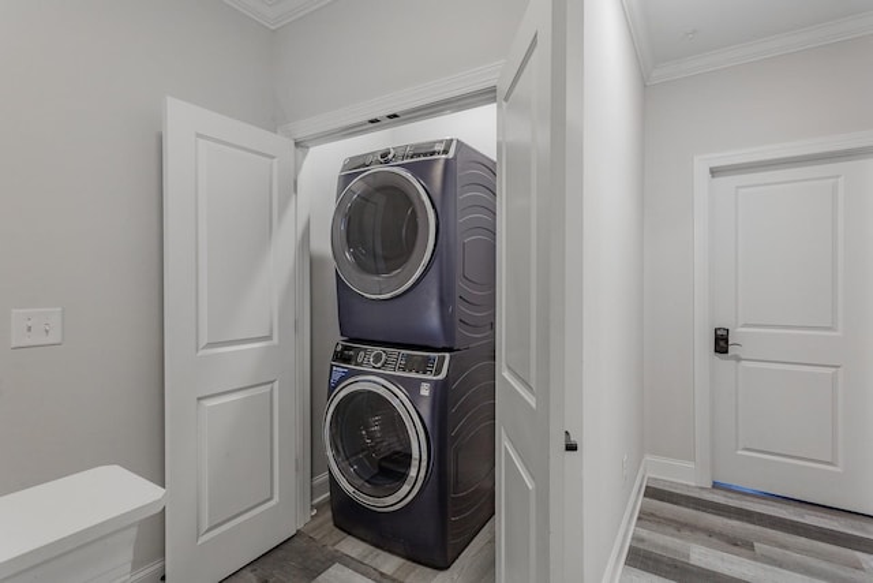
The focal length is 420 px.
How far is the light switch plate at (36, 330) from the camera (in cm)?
141.1
